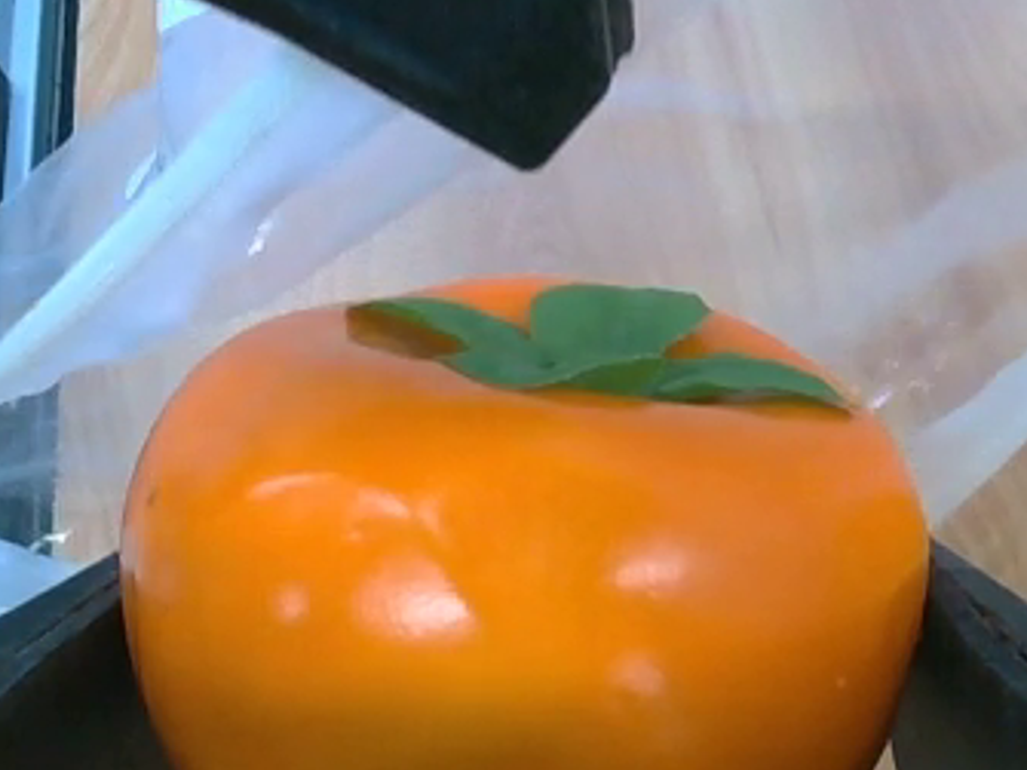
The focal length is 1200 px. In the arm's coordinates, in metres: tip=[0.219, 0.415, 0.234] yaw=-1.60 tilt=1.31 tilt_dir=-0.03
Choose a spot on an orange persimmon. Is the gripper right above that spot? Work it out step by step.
Orange persimmon: pixel (525, 578)
Going straight down, the gripper lands at: (543, 556)
Gap right in the picture ~ 0.002 m
Gap up in the picture ~ -0.020 m
Picture right, in the arm's axes = (cos(yaw), sin(yaw)) = (cos(-1.60), sin(-1.60)) = (-0.029, -1.000)
Picture up, in the arm's axes = (-sin(yaw), cos(yaw)) = (1.000, -0.029)
Move = gap right * picture right + gap up * picture up = 0.002 * (-0.029, -1.000) + (-0.020) * (1.000, -0.029) = (-0.020, -0.001) m
Goal = tip + move = (0.219, 0.415) + (-0.020, -0.001) = (0.199, 0.414) m
Length of the move = sqrt((-0.020)**2 + (-0.001)**2) = 0.02002 m
Lined up (within 0.02 m)? 0.02002 >= 0.02, so no
